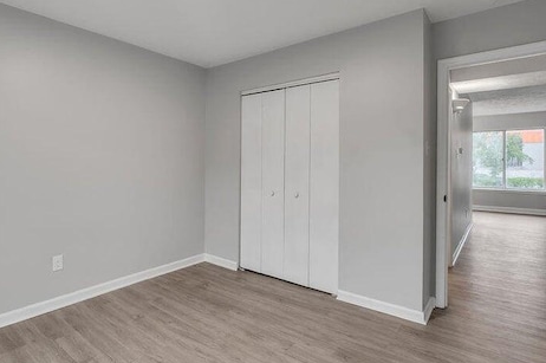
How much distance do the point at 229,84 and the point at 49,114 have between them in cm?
199

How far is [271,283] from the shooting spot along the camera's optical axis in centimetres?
353

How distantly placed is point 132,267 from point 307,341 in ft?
6.30

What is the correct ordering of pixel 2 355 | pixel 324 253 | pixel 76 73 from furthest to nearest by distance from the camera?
pixel 324 253 > pixel 76 73 > pixel 2 355

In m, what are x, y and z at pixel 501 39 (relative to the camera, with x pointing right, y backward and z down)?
(1.78, -2.62, -1.13)

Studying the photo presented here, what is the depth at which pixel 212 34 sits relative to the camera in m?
2.94

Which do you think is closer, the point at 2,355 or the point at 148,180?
the point at 2,355

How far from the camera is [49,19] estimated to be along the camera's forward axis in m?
2.47

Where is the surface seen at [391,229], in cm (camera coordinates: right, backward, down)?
(97, -282, 39)

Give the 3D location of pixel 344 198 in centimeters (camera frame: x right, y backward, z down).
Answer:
(64, -305, 14)

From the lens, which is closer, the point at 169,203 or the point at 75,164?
the point at 75,164

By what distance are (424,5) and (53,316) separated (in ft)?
12.8

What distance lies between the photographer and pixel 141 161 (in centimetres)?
329

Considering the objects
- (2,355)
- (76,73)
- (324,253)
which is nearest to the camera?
(2,355)

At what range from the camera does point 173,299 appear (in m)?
2.98

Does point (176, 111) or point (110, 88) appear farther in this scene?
point (176, 111)

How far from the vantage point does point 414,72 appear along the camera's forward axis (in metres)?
2.64

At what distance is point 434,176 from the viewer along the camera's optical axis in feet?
9.82

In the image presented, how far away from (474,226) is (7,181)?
25.7ft

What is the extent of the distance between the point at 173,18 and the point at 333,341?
9.27 ft

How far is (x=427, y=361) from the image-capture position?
2.26m

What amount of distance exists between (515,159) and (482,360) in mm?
8291

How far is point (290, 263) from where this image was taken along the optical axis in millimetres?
3528
